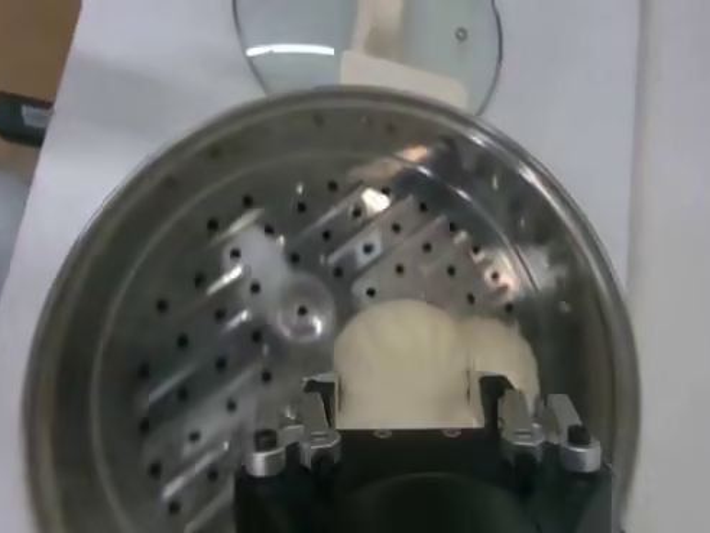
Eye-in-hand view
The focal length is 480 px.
Operator: If I'm looking through this camera, how far away is the surface at 256,170?
Robot: Around 29.2 cm
Operator: If I'm looking through this camera, how far away is the surface at 38,333?
Robot: Around 19.8 cm
Operator: If I'm looking through this camera, how far away is the surface at 103,55?
Robot: Around 44.3 cm
Operator: If I'm looking through this camera, how far away is the surface at 230,406?
Robot: Around 27.4 cm
